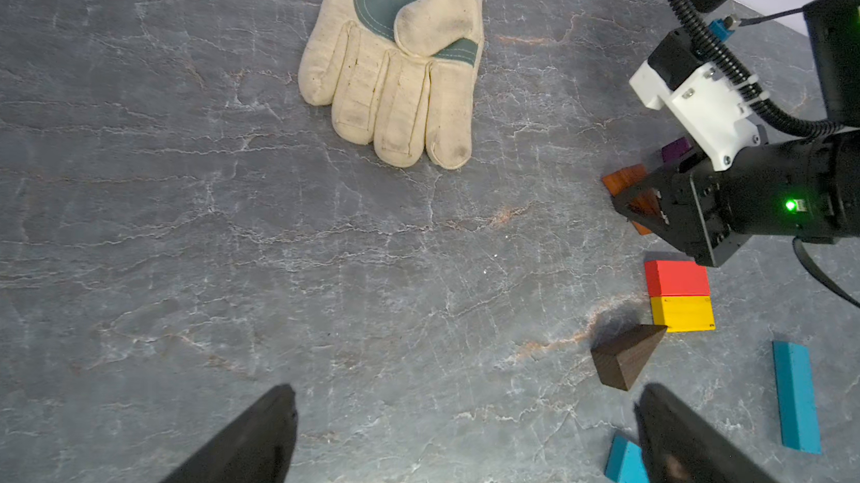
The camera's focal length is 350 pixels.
Along where the gripper points, the separation between its tips and the red block at pixel x=671, y=277 is 0.193 meters.
The lateral shift required before the jaws line up with the cream work glove at pixel x=395, y=42 is 0.050 meters left.
Along the tool axis, the cream work glove at pixel x=395, y=42 sits beyond the tool tip by 0.235 meters.
